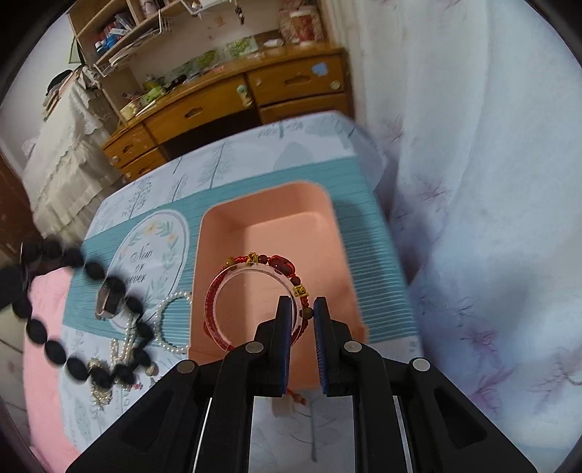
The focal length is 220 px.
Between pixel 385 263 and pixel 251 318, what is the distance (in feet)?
0.404

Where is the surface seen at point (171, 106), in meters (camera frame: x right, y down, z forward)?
(-0.510, -0.566, 0.641)

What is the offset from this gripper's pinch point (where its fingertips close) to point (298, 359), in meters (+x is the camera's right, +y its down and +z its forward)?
(-0.002, 0.047, 0.024)

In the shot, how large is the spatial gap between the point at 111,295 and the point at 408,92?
0.542 m

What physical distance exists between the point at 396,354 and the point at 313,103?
2.720ft

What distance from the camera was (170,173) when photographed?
361mm

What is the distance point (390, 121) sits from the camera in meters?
0.447

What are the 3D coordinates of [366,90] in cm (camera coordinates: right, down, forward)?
(16.0, -38.1, 41.9)

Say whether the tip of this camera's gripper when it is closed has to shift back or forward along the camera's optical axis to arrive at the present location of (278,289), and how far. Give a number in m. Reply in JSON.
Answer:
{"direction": "forward", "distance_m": 0.061}

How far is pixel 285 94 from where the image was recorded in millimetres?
662

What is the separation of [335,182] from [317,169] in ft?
0.112

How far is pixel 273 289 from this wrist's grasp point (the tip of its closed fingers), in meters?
0.066

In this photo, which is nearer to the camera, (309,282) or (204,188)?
(309,282)

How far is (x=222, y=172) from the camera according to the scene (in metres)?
0.307

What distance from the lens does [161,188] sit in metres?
0.340

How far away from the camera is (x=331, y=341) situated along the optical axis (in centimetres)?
7.9

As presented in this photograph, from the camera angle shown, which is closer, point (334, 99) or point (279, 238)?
point (279, 238)

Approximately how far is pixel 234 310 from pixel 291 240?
8.4 cm

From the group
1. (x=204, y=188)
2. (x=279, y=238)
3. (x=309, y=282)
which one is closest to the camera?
(x=309, y=282)

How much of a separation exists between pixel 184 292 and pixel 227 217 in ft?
0.302

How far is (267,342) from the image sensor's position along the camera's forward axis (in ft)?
0.267

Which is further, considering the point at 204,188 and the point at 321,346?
the point at 204,188

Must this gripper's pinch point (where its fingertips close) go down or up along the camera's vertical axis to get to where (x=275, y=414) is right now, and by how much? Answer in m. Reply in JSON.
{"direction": "down", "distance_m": 0.090}

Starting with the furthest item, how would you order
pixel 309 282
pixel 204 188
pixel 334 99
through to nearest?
pixel 334 99 → pixel 204 188 → pixel 309 282

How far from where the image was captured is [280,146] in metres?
0.308

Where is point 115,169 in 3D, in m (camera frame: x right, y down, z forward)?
(-1.038, -0.446, 0.874)

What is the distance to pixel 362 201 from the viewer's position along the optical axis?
0.720 feet
